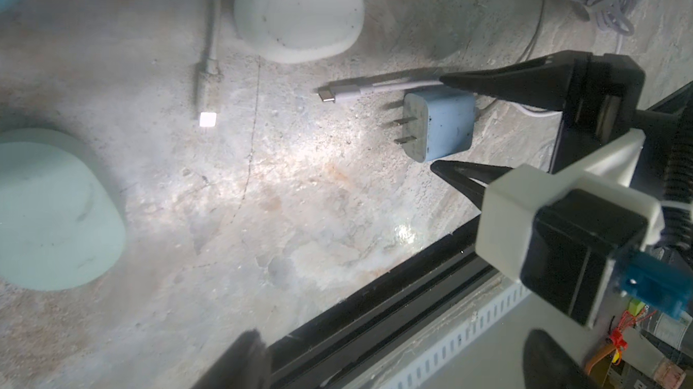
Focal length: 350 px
Forward distance along the approach axis, fingertips to the pale green case at x=31, y=209 (mm)?

About 50 millimeters.

In this picture, the pale green case at x=31, y=209 is left of the gripper or right?

Left.

How much left-right adjustment before the fingers are lined up with the white headset case at x=299, y=13 (mm)?

Left by 42 millimeters.

Quick one: in the hand's frame, is the white headset case at x=299, y=13 up or down from the tool line, and how far (mm)?

Up by 68 millimeters.

